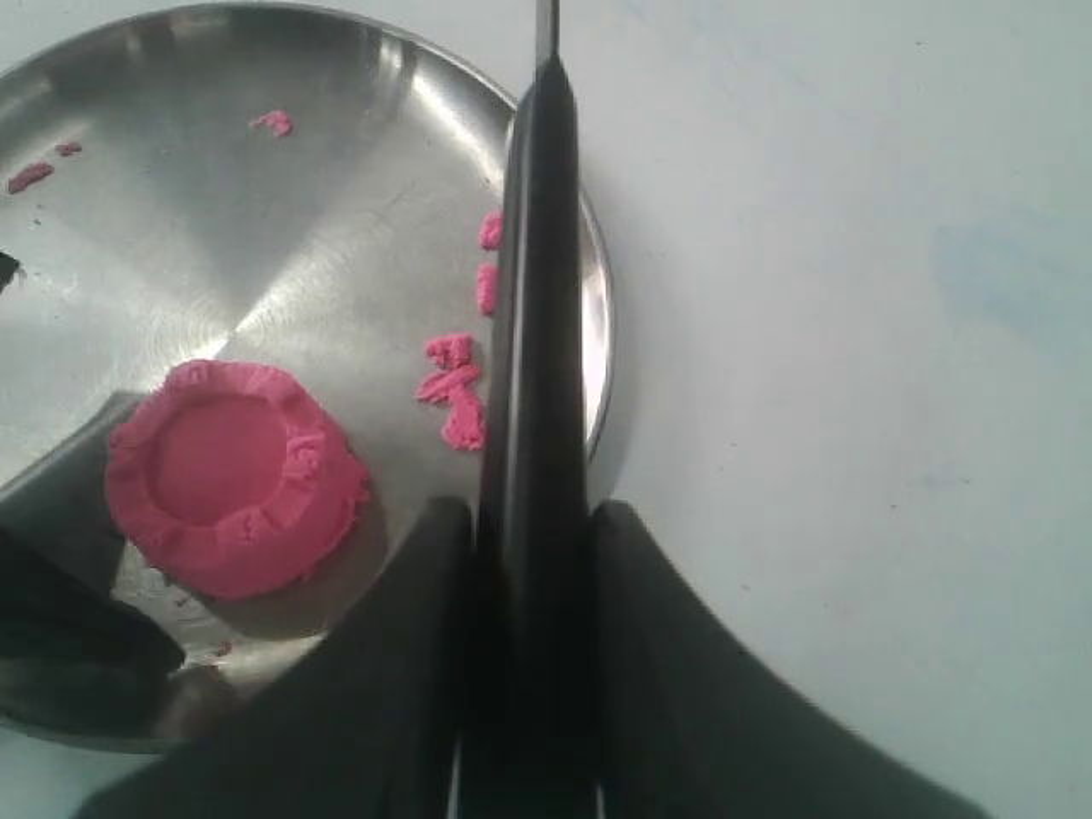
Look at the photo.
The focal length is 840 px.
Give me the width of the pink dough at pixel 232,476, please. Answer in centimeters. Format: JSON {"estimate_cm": 7.0}
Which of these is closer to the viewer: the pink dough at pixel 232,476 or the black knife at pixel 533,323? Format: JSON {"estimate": "black knife"}
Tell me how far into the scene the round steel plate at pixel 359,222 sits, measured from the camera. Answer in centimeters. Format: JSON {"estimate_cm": 31.9}
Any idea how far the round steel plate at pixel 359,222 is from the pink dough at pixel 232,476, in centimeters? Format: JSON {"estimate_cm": 11.5}
